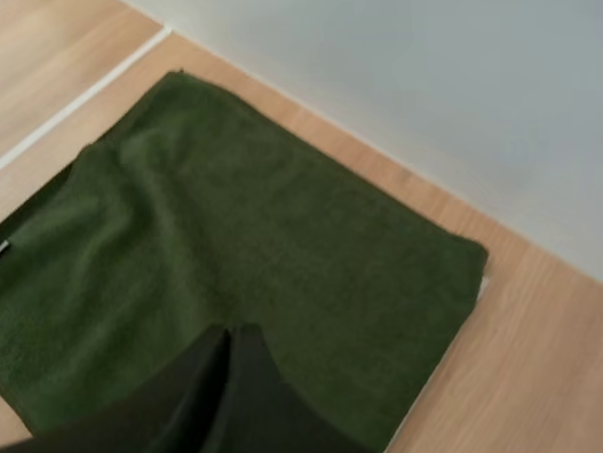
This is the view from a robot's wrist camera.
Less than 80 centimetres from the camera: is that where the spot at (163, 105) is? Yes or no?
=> yes
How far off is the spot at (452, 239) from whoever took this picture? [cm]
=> 42.6 centimetres
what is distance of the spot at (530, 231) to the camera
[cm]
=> 40.8 centimetres
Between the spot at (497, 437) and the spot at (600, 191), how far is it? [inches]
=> 8.0 inches
